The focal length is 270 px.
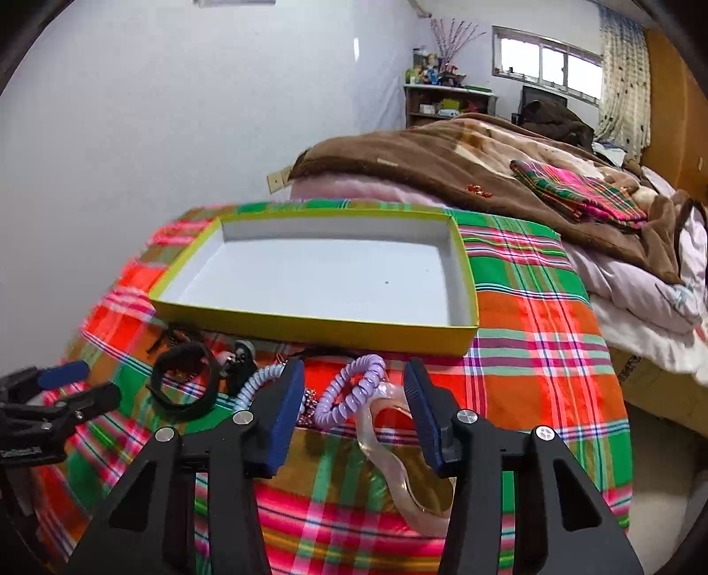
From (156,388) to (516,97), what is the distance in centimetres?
275.7

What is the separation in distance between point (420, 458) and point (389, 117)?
2.166 m

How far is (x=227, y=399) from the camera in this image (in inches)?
6.72

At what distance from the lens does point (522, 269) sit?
0.803 ft

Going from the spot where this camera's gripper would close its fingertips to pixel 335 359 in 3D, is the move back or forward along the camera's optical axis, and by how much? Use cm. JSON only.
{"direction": "forward", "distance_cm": 6.1}

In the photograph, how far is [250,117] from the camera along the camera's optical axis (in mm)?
892

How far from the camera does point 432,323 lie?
0.671ft

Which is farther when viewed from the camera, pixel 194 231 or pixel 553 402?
pixel 194 231

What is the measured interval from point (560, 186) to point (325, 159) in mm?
544

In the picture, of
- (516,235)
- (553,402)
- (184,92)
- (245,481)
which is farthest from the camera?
(184,92)

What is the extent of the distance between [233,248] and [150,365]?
0.172 metres

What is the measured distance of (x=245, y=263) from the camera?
28.0 centimetres

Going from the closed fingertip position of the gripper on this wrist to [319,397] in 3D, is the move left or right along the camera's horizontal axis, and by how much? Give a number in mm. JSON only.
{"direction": "left", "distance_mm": 22}

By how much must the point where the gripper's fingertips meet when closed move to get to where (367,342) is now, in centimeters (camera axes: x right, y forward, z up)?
(1.0, 5.5, 0.6)

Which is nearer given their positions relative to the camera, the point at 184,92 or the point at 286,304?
the point at 286,304

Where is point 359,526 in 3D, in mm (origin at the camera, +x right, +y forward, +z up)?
(4, 109, -124)

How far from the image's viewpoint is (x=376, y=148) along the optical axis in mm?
492

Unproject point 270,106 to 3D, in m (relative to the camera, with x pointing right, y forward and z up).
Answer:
(-0.355, 0.941, 0.834)

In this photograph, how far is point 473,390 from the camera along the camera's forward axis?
6.32 inches

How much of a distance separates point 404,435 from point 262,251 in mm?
240

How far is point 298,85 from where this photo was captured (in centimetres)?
99.6

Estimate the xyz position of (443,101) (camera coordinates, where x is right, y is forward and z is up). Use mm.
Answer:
(763, 1742, 1623)

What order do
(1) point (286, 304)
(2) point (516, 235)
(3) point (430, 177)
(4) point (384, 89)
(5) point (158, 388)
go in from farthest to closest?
(4) point (384, 89), (3) point (430, 177), (2) point (516, 235), (1) point (286, 304), (5) point (158, 388)

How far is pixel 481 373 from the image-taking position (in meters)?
0.169

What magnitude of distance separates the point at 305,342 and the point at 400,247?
0.479 feet

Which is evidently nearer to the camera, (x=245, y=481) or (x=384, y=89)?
(x=245, y=481)

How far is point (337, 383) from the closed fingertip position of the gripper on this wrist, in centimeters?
4.2
